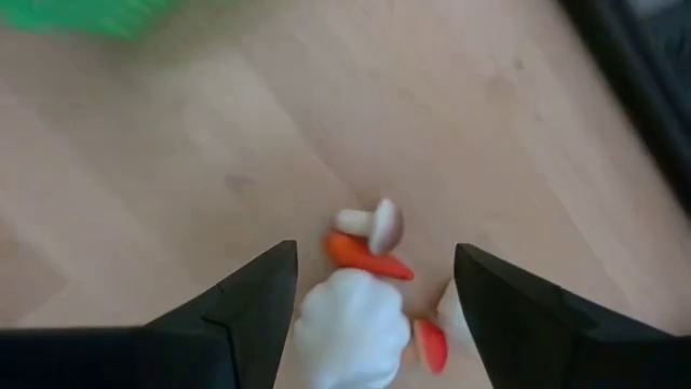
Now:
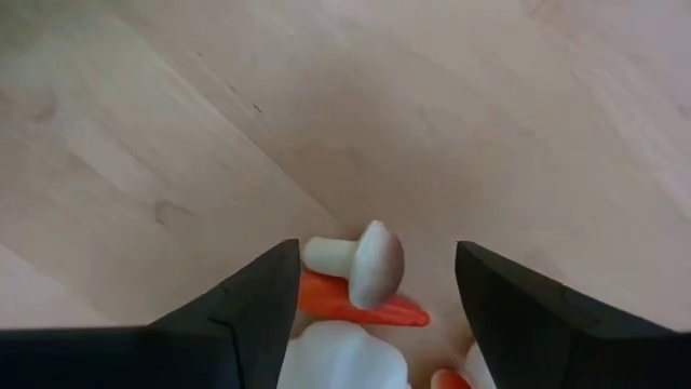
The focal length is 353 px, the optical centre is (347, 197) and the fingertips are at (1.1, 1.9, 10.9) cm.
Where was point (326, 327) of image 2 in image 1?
[347, 273]
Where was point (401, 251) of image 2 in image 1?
[401, 217]
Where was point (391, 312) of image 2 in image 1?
[391, 266]
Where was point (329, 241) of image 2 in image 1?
[354, 211]
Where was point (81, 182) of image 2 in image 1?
[185, 155]
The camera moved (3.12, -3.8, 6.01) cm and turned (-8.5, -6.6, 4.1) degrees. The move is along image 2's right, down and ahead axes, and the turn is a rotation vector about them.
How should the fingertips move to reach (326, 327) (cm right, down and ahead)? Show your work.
Match in image 1: (347, 273)
Lens distortion: small
Corrected for the turn = (347, 273) rotated by (8.5, 6.6, -4.1) degrees = (391, 218)
Disparity in y = 218 - 327 = -109 px
Pixels from centre = 218 - 197 = 21 px
Depth = (focal length × move down - pixels from centre × move ahead) / disparity = (353 × (-3.8) - 21 × 6.01) / (-109) = (-1341.4 - 126.21) / (-109) = -1467.61 / (-109) = 13.5 cm
Right of the camera = (x - centre x) × depth / focal length = (326 - 347) × 13.5 / 353 = -0.8 cm
Down from the camera = (y - centre y) × depth / focal length = (327 - 197) × 13.5 / 353 = 5.0 cm
From the fingertips = (right, down, depth) - fingertips = (-0.8, 5.0, 13.5) - (1.1, 1.9, 10.9) = (-1.9, 3.1, 2.6) cm
Between the fingers? no
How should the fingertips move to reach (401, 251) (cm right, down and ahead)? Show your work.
Match in image 1: (401, 217)
Lens distortion: small
Corrected for the turn = (401, 217) rotated by (8.5, 6.6, -4.1) degrees = (443, 159)
Disparity in y = 159 - 251 = -92 px
Pixels from centre = 159 - 197 = -38 px
Depth = (focal length × move down - pixels from centre × move ahead) / disparity = (353 × (-3.8) - (-38) × 6.01) / (-92) = (-1341.4 - (-228.38)) / (-92) = -1113.02 / (-92) = 12.1 cm
Right of the camera = (x - centre x) × depth / focal length = (401 - 347) × 12.1 / 353 = 1.9 cm
Down from the camera = (y - centre y) × depth / focal length = (251 - 197) × 12.1 / 353 = 1.9 cm
From the fingertips = (right, down, depth) - fingertips = (1.9, 1.9, 12.1) - (1.1, 1.9, 10.9) = (0.8, 0.0, 1.2) cm
Between the fingers? maybe
